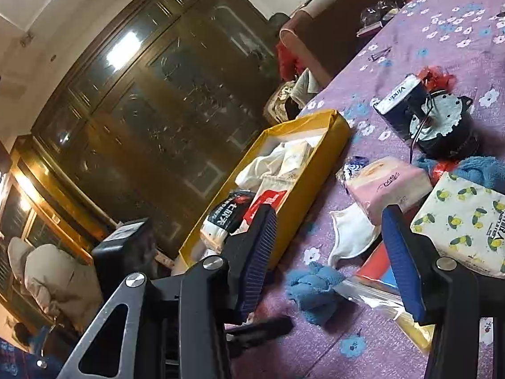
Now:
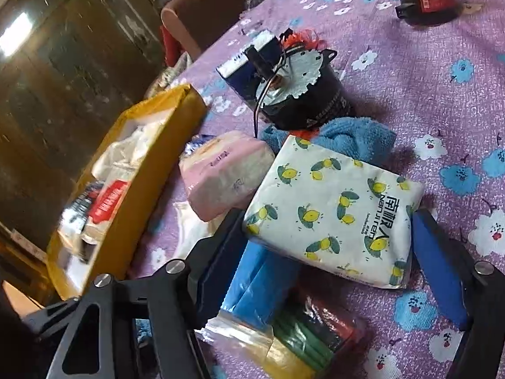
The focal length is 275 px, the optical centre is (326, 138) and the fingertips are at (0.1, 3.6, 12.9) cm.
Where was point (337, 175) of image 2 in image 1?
[474, 197]
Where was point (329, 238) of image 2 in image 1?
[466, 236]
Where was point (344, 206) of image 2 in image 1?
[477, 217]
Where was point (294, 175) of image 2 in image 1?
[447, 196]
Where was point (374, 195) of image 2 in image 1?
[496, 211]
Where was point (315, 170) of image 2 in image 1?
[461, 194]
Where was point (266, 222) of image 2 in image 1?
[426, 224]
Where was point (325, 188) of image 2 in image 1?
[466, 205]
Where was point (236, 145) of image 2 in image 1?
[400, 170]
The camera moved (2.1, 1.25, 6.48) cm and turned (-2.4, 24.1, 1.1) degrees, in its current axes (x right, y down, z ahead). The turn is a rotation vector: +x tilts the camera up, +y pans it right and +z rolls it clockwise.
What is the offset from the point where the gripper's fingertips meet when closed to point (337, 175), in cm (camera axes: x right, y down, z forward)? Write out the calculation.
Match in image 1: (474, 197)
Lens distortion: too large to triangulate
Depth ~ 12.6 cm
Right of the camera = (x - centre x) * depth / focal length = (337 - 326) * 12.6 / 275 = 0.5 cm
Down from the camera = (y - centre y) * depth / focal length = (175 - 138) * 12.6 / 275 = 1.7 cm
Offset = (right, down, depth) - fingertips = (0.5, 1.7, 12.6) - (0.1, 3.6, 12.9) = (0.4, -1.9, -0.3) cm
Between the fingers? no
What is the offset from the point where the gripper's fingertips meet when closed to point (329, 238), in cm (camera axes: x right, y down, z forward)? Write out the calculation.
Match in image 1: (466, 236)
Lens distortion: too large to triangulate
Depth ~ 11.0 cm
Right of the camera ~ 0.2 cm
Down from the camera ~ 4.2 cm
Offset = (right, down, depth) - fingertips = (0.2, 4.2, 11.0) - (0.1, 3.6, 12.9) = (0.1, 0.6, -1.9) cm
Between the fingers? yes
